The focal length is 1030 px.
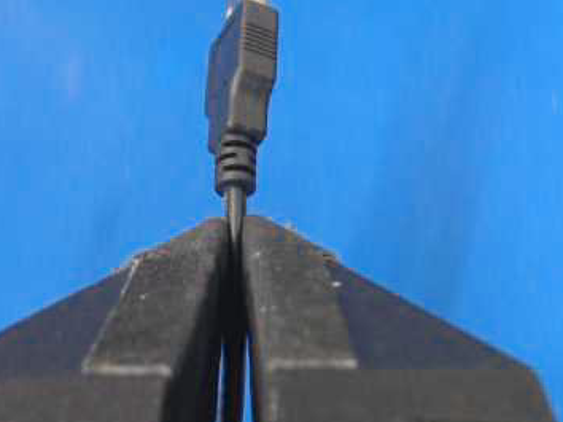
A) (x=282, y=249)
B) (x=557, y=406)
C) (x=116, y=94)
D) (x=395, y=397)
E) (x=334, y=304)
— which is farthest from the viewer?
(x=116, y=94)

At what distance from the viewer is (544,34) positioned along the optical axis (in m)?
0.26

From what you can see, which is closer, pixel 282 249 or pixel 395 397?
pixel 395 397

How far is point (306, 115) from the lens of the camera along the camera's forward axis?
24.7 centimetres

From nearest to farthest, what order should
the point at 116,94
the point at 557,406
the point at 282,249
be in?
the point at 282,249 → the point at 557,406 → the point at 116,94

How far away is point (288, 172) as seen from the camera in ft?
0.79

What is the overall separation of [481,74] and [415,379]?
0.17m

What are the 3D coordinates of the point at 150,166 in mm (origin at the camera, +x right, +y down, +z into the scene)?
(-30, -10, 238)

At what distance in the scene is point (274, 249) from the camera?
0.441 feet

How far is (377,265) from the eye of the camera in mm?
232

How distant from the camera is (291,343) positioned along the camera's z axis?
3.96 inches

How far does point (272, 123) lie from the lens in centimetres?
24.5

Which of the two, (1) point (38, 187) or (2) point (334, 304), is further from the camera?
(1) point (38, 187)

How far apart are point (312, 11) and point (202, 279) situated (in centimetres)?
15.1

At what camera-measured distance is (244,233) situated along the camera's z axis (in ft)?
0.47

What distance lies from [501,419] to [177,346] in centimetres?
3.2

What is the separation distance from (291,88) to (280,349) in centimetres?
15.7

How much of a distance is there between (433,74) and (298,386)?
6.86 inches

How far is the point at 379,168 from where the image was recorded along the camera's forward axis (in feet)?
0.80

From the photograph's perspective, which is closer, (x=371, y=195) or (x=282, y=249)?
(x=282, y=249)

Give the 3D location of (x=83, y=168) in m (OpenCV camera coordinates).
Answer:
(-0.046, -0.010, 0.236)

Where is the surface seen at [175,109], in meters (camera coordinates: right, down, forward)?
(-0.025, -0.024, 0.244)

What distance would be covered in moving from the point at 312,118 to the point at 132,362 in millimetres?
155
